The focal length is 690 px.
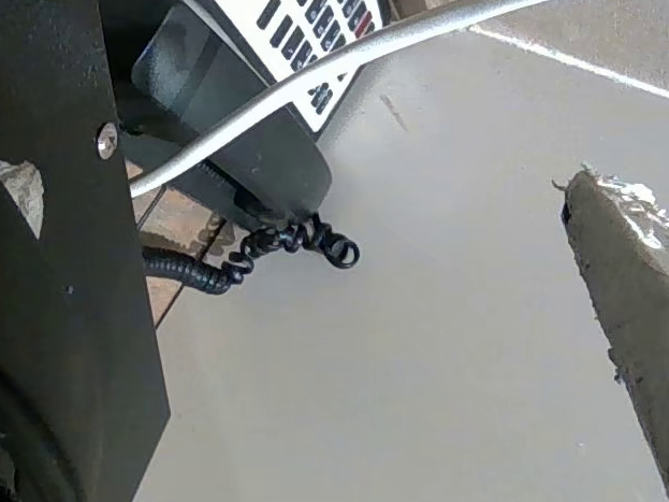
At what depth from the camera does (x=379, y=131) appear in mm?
407

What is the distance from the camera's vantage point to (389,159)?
15.78 inches

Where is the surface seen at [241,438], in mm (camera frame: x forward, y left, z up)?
(386, 53, -104)

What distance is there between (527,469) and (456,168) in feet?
0.513

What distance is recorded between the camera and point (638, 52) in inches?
13.99

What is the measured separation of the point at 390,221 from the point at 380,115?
65mm

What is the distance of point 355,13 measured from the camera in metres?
0.369

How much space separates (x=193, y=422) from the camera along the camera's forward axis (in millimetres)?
398

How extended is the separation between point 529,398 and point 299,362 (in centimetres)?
12.0

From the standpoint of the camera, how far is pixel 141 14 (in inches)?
8.16

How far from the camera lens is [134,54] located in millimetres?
206

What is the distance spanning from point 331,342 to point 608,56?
0.205m

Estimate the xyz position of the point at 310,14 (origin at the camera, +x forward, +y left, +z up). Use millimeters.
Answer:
(324, 11, 110)

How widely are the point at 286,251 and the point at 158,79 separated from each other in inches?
7.61

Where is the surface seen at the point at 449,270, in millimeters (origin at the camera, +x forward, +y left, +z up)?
(375, -59, -10)

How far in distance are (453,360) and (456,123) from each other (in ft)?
0.427

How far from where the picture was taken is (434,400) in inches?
14.21

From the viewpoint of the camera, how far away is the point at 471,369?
14.16 inches
